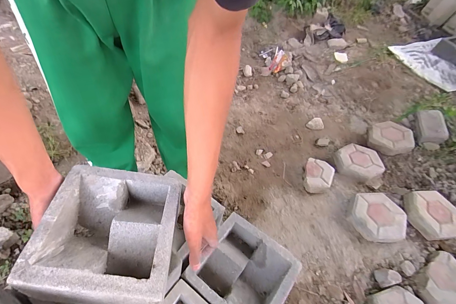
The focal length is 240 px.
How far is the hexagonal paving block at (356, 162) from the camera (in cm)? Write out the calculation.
Edges: (334, 153), (384, 171)
True span ≈ 25.6 cm
Span in the image = √((384 − 334)² + (171 − 153)²) = 53 px
Distance from the camera = focal length × true span ÷ span in the image = 240 × 25.6 ÷ 53 = 115.9 cm
